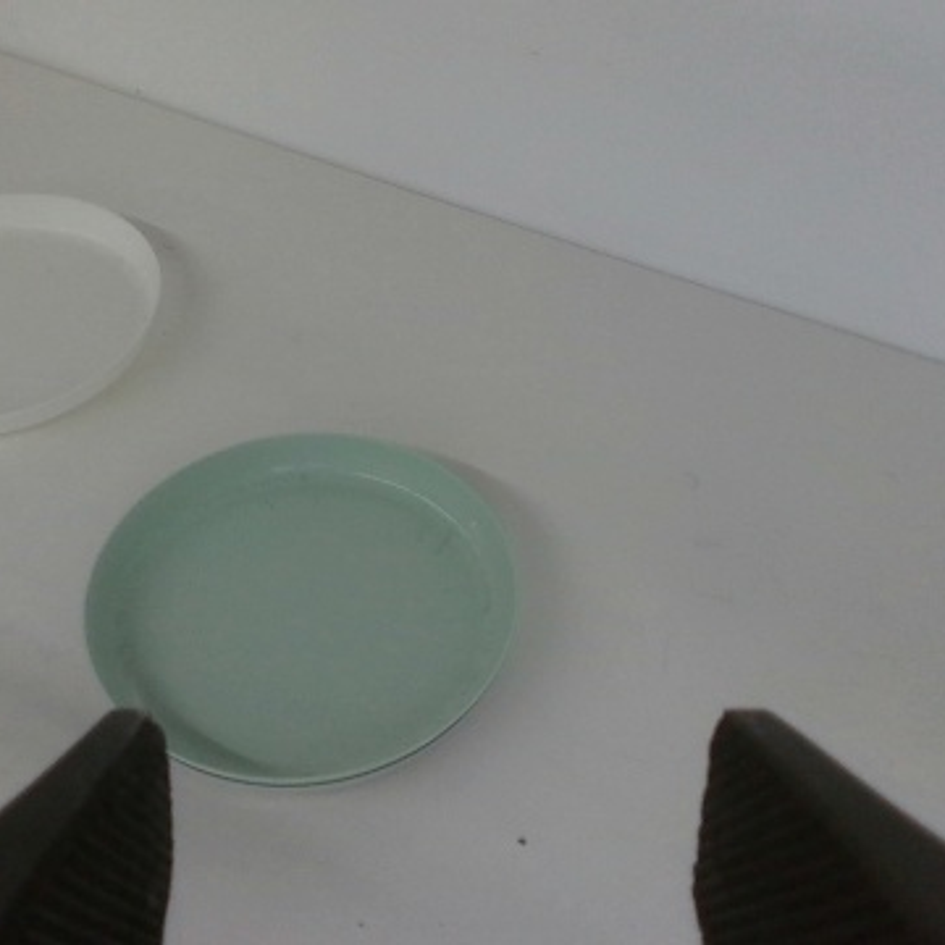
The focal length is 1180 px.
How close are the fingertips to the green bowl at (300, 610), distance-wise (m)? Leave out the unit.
0.40
